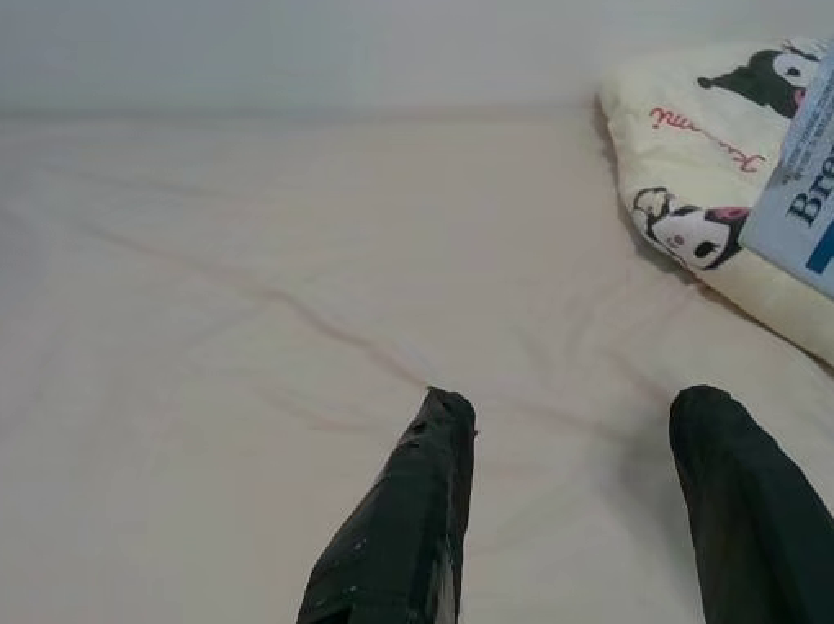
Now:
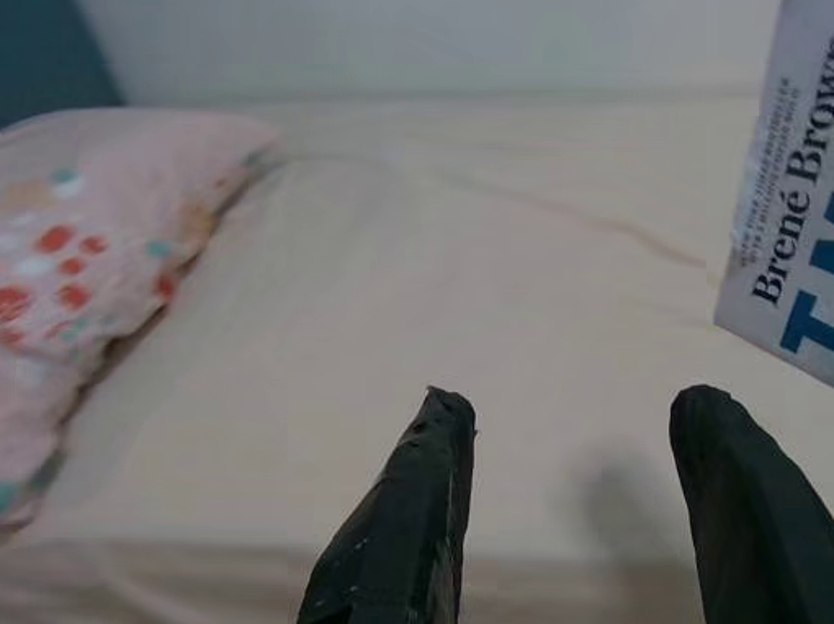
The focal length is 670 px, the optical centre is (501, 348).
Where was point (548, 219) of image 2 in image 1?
[198, 284]
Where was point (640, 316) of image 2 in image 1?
[257, 418]
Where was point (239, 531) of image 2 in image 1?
out of view
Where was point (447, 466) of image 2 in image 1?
on the gripper
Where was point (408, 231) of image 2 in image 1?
[15, 303]
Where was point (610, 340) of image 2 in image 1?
[207, 456]
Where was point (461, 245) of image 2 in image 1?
[79, 322]
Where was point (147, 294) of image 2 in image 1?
out of view
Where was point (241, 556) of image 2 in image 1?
out of view
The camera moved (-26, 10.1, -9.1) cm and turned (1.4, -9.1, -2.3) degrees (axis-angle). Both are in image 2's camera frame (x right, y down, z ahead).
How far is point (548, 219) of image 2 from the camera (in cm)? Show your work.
In image 1: (198, 284)
Lens distortion: small
Without the rotation = (198, 284) rotated by (-1.4, 9.1, 2.3) degrees = (321, 294)
Shift in x = 321 - 548 = -227 px
Pixels from centre = 321 - 501 = -180 px
Depth = (focal length * move right - pixels from centre * move ahead) / shift = (670 * (-26) - (-180) * (-9.1)) / (-227) = (-17420 - 1638) / (-227) = -19058 / (-227) = 84.0 cm
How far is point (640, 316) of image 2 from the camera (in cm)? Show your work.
In image 1: (257, 418)
Lens distortion: small
Without the rotation = (257, 418) rotated by (-1.4, 9.1, 2.3) degrees = (369, 424)
Shift in x = 369 - 640 = -271 px
Pixels from centre = 369 - 501 = -132 px
Depth = (focal length * move right - pixels from centre * move ahead) / shift = (670 * (-26) - (-132) * (-9.1)) / (-271) = (-17420 - 1201.2) / (-271) = -18621.2 / (-271) = 68.7 cm
